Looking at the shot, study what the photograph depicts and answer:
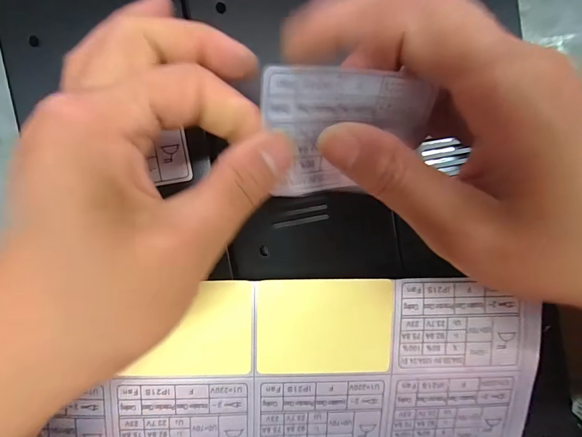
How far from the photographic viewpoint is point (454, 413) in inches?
7.73

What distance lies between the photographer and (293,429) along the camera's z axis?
0.620 ft

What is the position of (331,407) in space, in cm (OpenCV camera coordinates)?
(2.1, 10.1, 18.8)

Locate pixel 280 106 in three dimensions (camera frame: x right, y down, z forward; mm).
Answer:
(-4, -42, 130)

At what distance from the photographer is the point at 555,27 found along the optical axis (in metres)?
0.233

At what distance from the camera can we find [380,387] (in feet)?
0.618

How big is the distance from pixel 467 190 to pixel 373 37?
5.7 cm

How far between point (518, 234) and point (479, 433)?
15.5 cm

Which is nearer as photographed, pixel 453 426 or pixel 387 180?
pixel 387 180

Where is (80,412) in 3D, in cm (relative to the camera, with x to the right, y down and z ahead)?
(-10.7, 9.8, 17.6)

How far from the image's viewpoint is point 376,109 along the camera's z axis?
0.143 m

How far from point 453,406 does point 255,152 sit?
0.584 ft

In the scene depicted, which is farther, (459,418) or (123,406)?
(459,418)

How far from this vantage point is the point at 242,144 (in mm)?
124

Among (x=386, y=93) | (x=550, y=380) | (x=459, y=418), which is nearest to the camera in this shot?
(x=386, y=93)

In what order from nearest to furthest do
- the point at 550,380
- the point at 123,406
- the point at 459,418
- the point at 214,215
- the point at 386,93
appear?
the point at 214,215, the point at 386,93, the point at 123,406, the point at 459,418, the point at 550,380

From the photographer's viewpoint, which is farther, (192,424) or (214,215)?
(192,424)

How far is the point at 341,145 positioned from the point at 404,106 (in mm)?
37

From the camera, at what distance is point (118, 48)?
0.121 meters

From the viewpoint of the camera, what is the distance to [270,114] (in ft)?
0.426

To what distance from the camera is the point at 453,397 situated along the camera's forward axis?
0.193 meters

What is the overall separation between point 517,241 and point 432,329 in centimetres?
9.2

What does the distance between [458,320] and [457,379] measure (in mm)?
34
